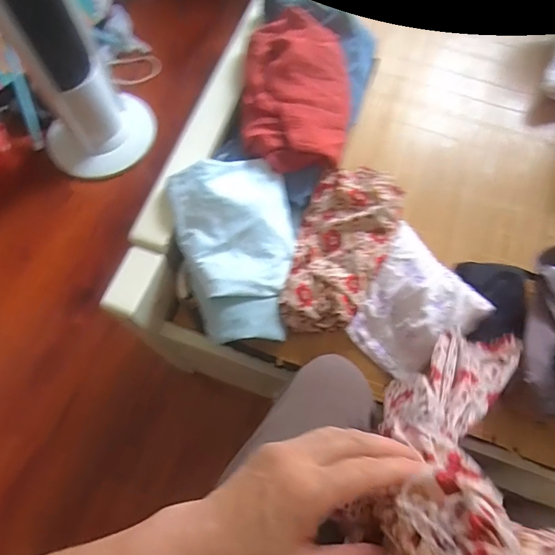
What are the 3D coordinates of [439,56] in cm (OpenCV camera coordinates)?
(30.5, -41.7, 84.9)

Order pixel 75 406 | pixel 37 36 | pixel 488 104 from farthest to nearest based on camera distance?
pixel 75 406 > pixel 37 36 > pixel 488 104

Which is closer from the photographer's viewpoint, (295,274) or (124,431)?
(295,274)

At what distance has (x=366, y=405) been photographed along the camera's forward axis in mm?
575

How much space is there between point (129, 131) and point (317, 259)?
0.873m

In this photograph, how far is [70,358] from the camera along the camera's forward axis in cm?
107.5

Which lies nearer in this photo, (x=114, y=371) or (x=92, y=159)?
(x=114, y=371)

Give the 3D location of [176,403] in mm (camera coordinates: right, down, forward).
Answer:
(-273, 338, 1197)

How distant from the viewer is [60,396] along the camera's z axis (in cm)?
105.7

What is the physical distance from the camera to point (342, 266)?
25.73 inches

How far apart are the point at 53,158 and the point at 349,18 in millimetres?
918

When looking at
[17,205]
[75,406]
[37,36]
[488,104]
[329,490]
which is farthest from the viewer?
[17,205]

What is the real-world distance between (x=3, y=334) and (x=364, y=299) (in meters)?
0.919

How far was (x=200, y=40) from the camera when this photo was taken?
1519 mm

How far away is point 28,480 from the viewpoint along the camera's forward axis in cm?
100.5

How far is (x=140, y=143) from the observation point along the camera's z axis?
1.299 meters

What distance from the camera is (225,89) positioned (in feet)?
2.375

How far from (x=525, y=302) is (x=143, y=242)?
0.542 m

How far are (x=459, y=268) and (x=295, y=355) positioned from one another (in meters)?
0.279

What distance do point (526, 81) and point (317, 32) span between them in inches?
16.47

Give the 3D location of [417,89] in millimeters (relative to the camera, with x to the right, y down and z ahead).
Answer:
(255, -344, 823)

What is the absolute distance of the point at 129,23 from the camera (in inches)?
57.28

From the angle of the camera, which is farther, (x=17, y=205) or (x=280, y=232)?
(x=17, y=205)
